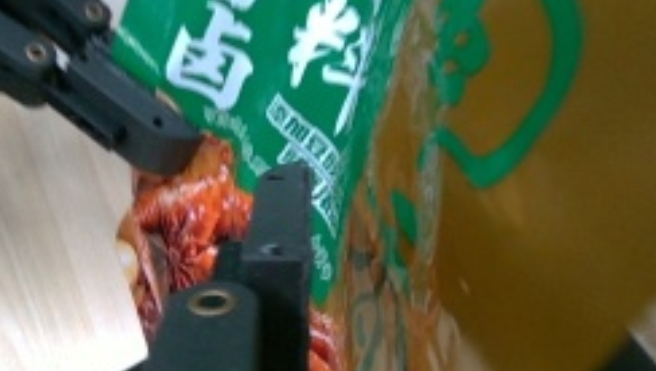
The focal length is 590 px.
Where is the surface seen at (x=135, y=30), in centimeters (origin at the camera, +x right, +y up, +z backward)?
(-5.6, 4.5, -16.5)

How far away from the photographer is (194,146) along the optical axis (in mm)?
159

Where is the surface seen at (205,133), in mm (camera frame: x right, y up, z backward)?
(-34, 15, -161)

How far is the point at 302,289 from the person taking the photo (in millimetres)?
76

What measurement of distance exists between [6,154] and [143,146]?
16.0 cm

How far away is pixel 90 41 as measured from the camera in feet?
0.552

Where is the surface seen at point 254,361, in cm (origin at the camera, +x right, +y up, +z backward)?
(-0.8, -1.8, -6.0)

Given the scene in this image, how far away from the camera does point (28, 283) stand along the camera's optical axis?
236 mm

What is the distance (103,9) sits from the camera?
0.174 metres

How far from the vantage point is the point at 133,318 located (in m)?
0.219

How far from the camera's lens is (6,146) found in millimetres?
283

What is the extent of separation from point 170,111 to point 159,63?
0.051 feet

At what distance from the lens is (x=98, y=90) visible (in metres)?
0.155

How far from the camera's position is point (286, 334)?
76 mm
